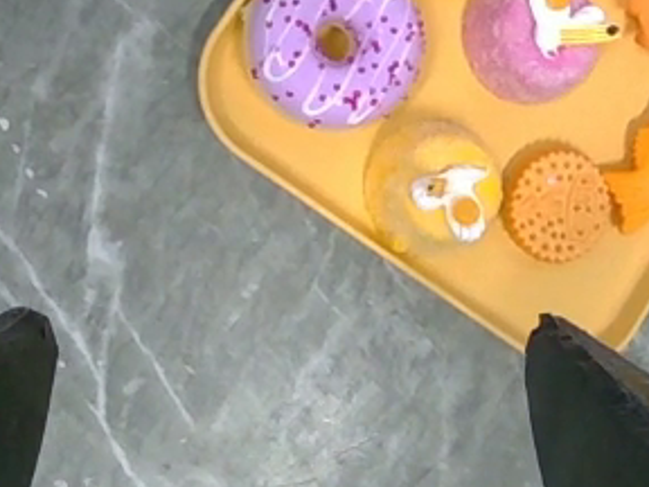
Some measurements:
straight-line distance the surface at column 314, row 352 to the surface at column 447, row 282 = 6.4 cm
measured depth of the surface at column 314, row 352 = 40.8 cm
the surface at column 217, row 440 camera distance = 40.2 cm
